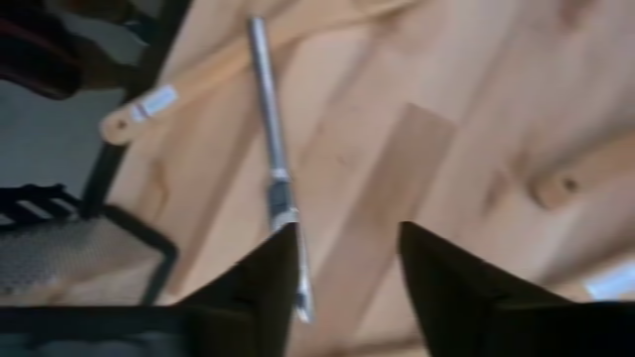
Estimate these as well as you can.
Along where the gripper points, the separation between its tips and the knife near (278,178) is 12.9 cm.
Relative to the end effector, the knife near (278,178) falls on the left.
